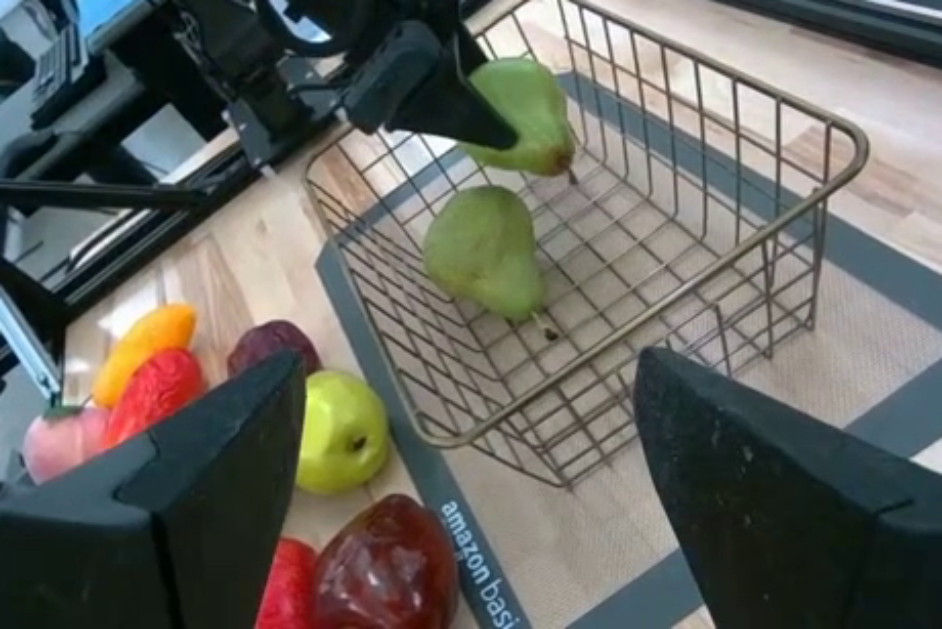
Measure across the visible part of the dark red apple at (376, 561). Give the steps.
Real span ≈ 6.9 cm
Edge pixels: (318, 561), (455, 561)
Apparent span = 455 - 318 = 137 px
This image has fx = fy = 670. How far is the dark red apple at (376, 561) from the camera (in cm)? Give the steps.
Distance from the camera = focal length * real span / apparent span = 670 * 6.9 / 137 = 33.7 cm
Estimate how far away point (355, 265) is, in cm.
58.2
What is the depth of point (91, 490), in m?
0.06
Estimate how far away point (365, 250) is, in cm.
57.8
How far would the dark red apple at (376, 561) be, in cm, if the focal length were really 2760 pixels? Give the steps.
Distance from the camera = focal length * real span / apparent span = 2760 * 6.9 / 137 = 139.0 cm
